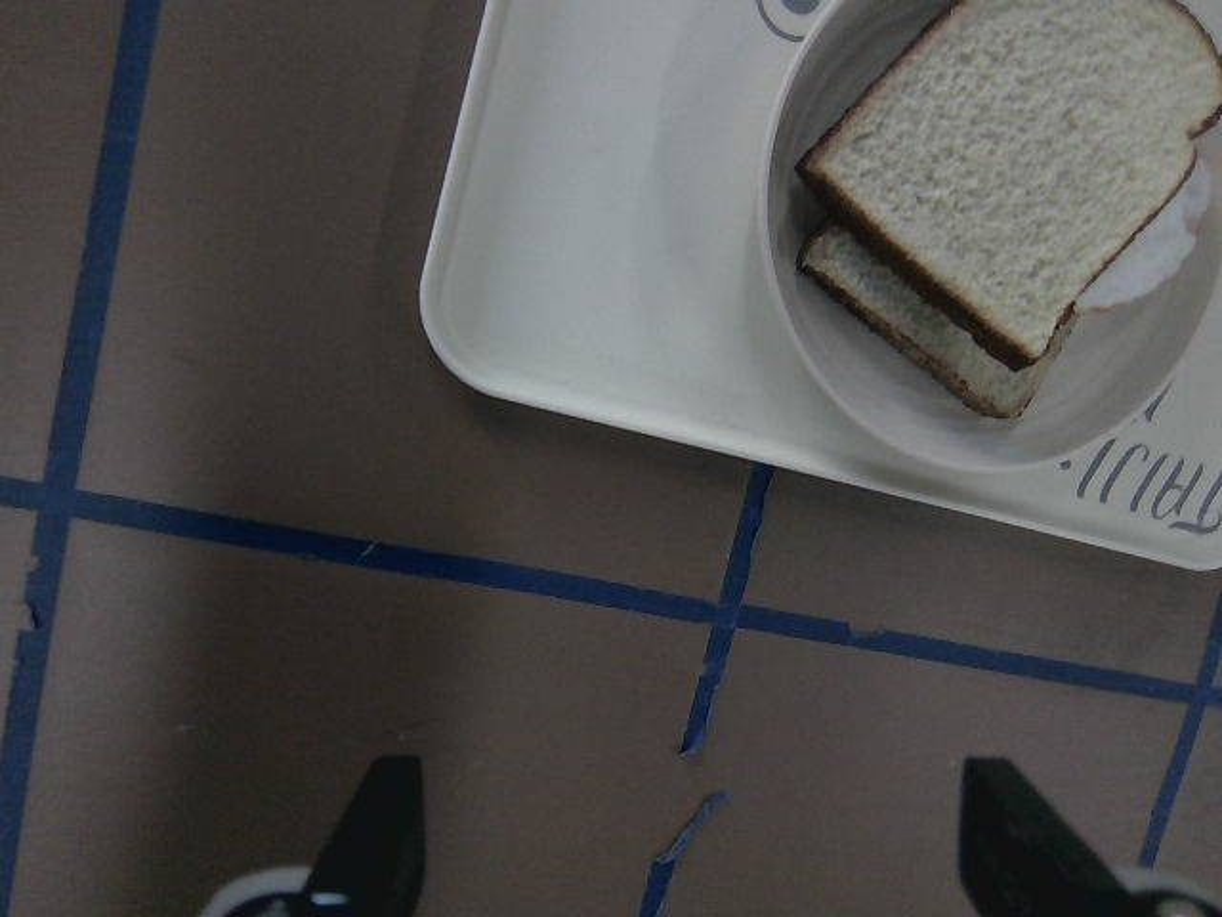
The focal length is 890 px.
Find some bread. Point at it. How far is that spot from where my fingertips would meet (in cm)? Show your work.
Where the fingertips would meet: at (684, 779), depth: about 16.0 cm
Bread: at (1020, 142), depth: about 30.1 cm
Ahead = object depth - fingertip depth = 30.1 - 16.0 = 14.1 cm
Right of the fingertips: about 12.5 cm
Down from the fingertips: about -16.6 cm
Total distance = sqrt(ahead^2 + right^2 + down^2) = sqrt(14.1^2 + 12.5^2 + (-16.6)^2) = 25.1 cm
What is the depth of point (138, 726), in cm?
30.5
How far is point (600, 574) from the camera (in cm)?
33.3
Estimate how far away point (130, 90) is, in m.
0.275
